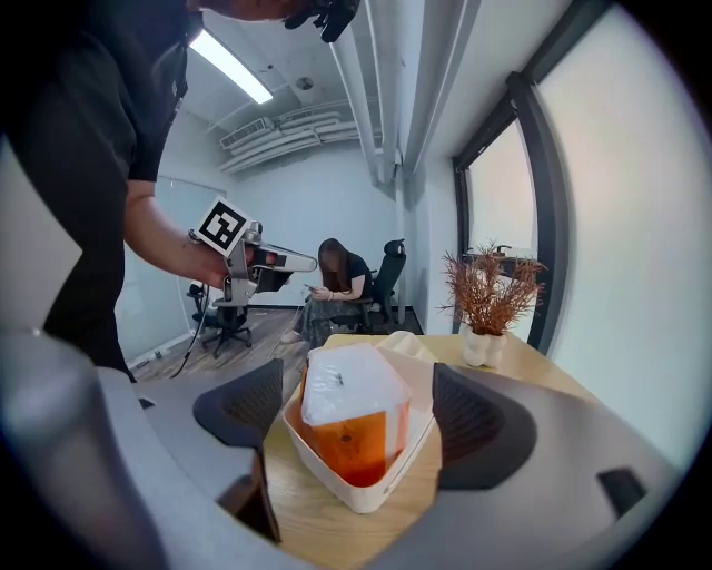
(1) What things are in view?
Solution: An orange and white plastic-wrapped pack in a white tray, a wooden table, a dried plant in a white vase, office chairs, two people and gripper jaws.
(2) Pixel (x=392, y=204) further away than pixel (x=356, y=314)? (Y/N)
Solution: Y
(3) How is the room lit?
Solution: Brightly, with a ceiling light on.
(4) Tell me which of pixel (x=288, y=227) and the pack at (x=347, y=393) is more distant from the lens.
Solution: Pixel (x=288, y=227)
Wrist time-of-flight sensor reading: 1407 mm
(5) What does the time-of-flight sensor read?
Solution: 1407 mm
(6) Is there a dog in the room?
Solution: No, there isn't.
